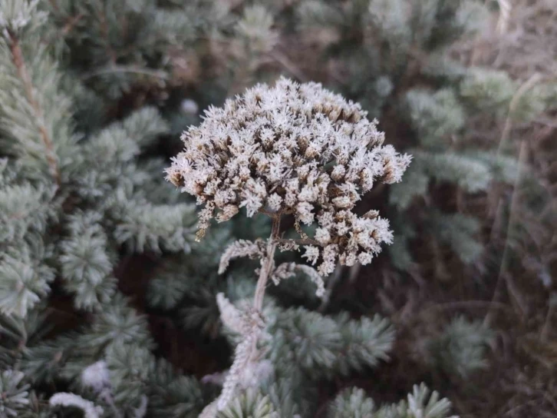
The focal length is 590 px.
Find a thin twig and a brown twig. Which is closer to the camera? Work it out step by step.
Thin twig: at (509, 231), depth ≈ 27.8 cm
Brown twig: at (34, 105), depth ≈ 18.8 cm
Compare the depths: 18.8 < 27.8
Closer to the camera: brown twig
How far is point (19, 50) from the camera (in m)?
0.178
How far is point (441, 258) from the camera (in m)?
0.275
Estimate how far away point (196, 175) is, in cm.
15.0
